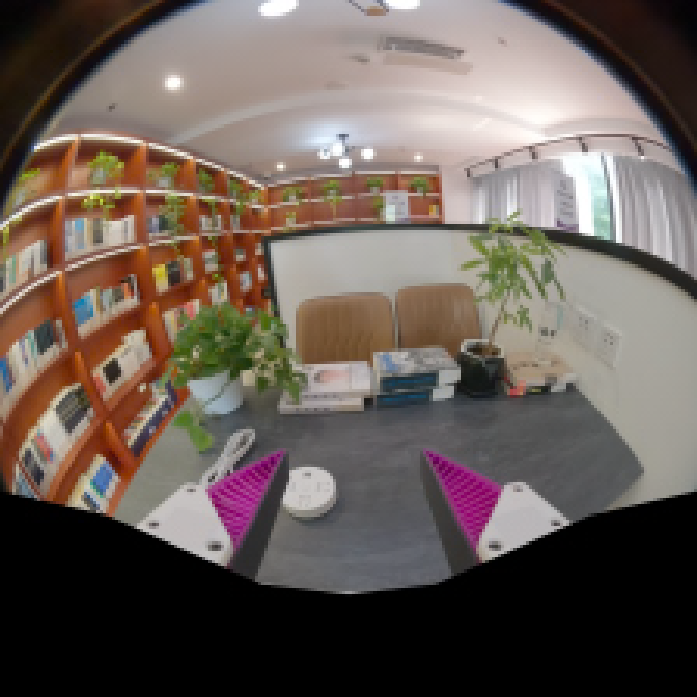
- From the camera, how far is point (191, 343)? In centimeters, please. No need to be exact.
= 55
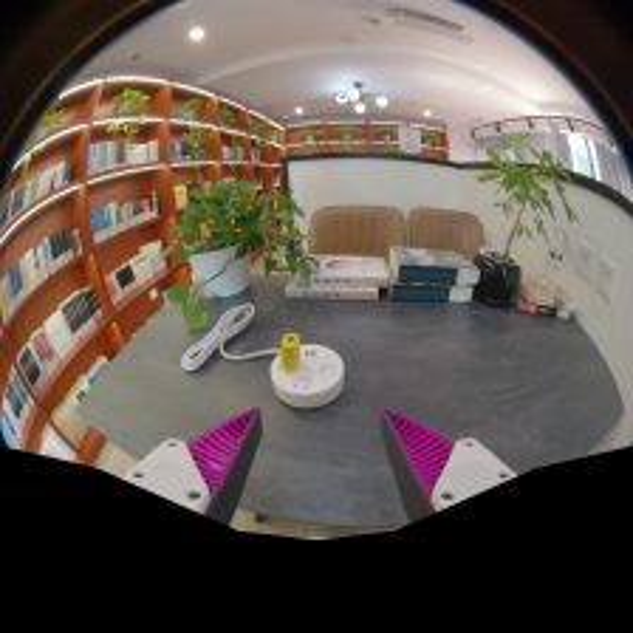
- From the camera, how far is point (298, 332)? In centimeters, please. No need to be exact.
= 46
